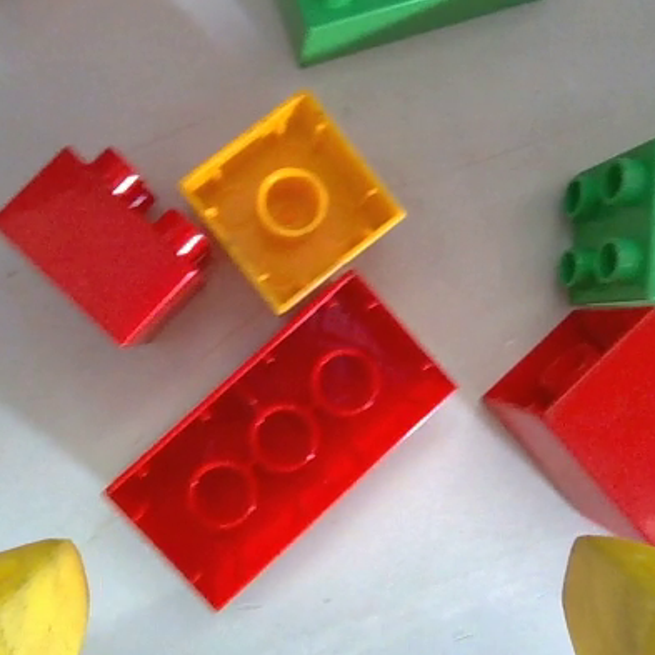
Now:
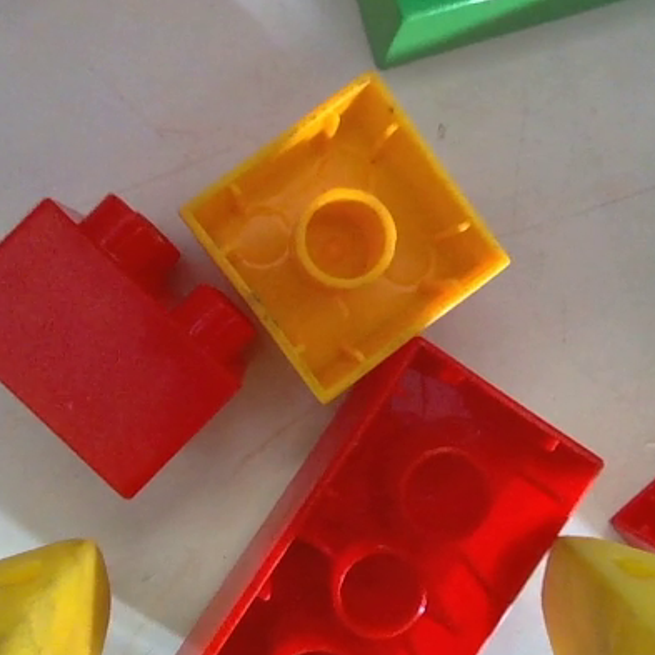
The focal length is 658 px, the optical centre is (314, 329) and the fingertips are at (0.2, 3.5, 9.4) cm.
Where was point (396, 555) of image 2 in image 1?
[302, 415]
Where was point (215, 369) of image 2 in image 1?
[184, 264]
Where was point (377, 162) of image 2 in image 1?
[313, 151]
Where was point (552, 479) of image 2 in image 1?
[425, 370]
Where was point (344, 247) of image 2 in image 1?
[291, 208]
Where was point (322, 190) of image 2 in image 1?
[275, 170]
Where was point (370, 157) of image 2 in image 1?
[308, 147]
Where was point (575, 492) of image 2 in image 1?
[443, 378]
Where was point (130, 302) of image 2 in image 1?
[124, 218]
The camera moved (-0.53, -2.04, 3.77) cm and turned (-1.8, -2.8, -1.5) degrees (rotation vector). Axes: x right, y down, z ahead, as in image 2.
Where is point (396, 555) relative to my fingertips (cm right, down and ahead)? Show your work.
In image 1: (302, 415)
Lens distortion: small
Without the rotation = (302, 415) rotated by (1.8, 2.8, 1.5) degrees = (332, 394)
Disparity in y = 394 - 555 = -161 px
Pixels from centre = 394 - 329 = 65 px
Depth = (focal length * move down - pixels from centre * move ahead) / disparity = (658 * (-2.04) - 65 * 3.77) / (-161) = (-1342.32 - 245.05) / (-161) = -1587.37 / (-161) = 9.9 cm
Right of the camera = (x - centre x) * depth / focal length = (396 - 314) * 9.9 / 658 = 1.2 cm
Down from the camera = (y - centre y) * depth / focal length = (555 - 329) * 9.9 / 658 = 3.4 cm
Offset = (right, down, depth) - fingertips = (1.2, 3.4, 9.9) - (0.2, 3.5, 9.4) = (1.0, -0.1, 0.5) cm
Is that point where the fingertips would close? yes
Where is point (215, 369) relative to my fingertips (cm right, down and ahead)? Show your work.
In image 1: (184, 264)
Lens distortion: small
Without the rotation = (184, 264) rotated by (1.8, 2.8, 1.5) degrees = (219, 241)
Disparity in y = 241 - 369 = -128 px
Pixels from centre = 241 - 329 = -88 px
Depth = (focal length * move down - pixels from centre * move ahead) / disparity = (658 * (-2.04) - (-88) * 3.77) / (-128) = (-1342.32 - (-331.76)) / (-128) = -1010.56 / (-128) = 7.9 cm
Right of the camera = (x - centre x) * depth / focal length = (215 - 314) * 7.9 / 658 = -1.2 cm
Down from the camera = (y - centre y) * depth / focal length = (369 - 329) * 7.9 / 658 = 0.5 cm
Offset = (right, down, depth) - fingertips = (-1.2, 0.5, 7.9) - (0.2, 3.5, 9.4) = (-1.4, -3.0, -1.5) cm
Is that point where the fingertips would close? no
